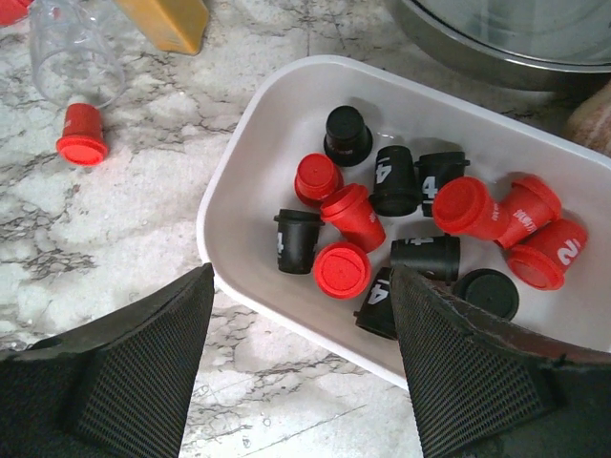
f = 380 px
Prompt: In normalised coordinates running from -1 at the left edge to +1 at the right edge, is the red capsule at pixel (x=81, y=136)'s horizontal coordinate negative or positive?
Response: negative

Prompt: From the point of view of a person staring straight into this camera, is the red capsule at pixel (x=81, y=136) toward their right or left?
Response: right

